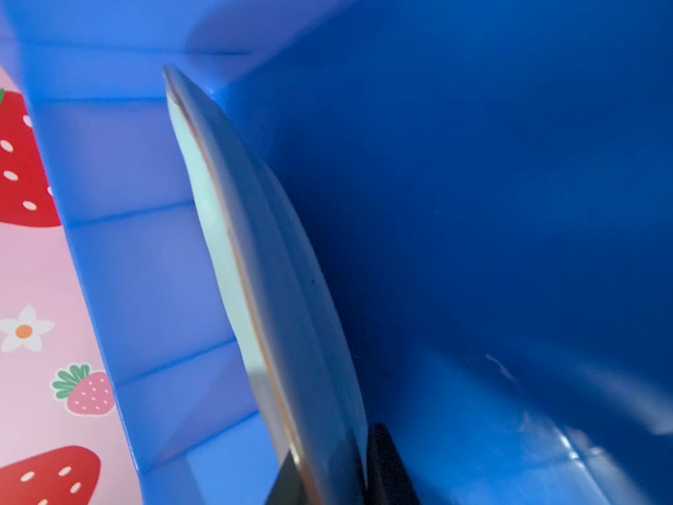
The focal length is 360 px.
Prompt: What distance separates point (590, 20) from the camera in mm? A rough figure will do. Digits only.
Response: 57

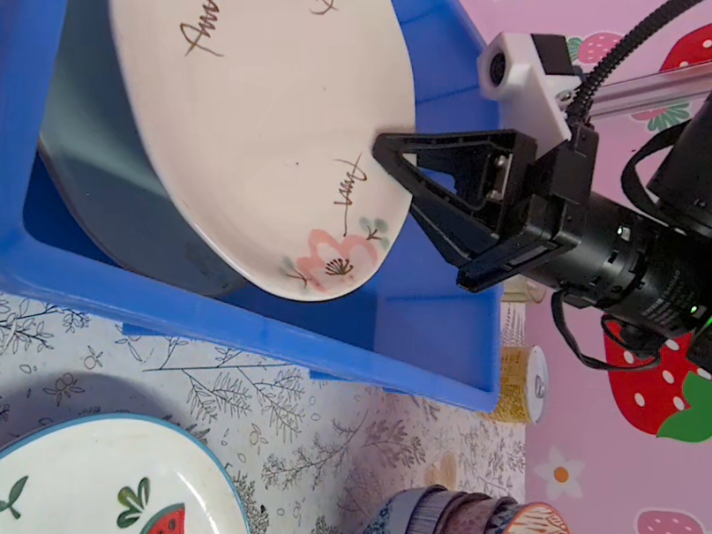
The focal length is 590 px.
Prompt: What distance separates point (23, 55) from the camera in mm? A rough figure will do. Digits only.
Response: 140

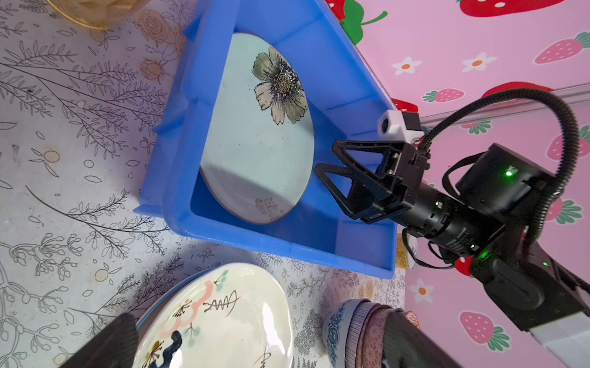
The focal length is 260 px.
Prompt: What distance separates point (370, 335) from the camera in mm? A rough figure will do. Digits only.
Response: 360

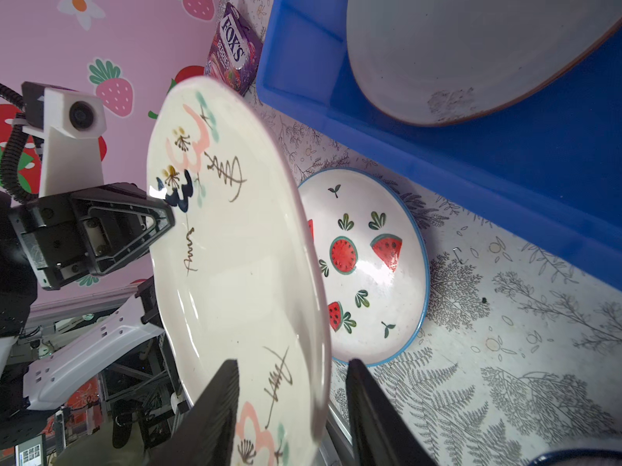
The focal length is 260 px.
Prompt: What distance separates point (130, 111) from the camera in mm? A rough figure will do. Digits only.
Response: 512

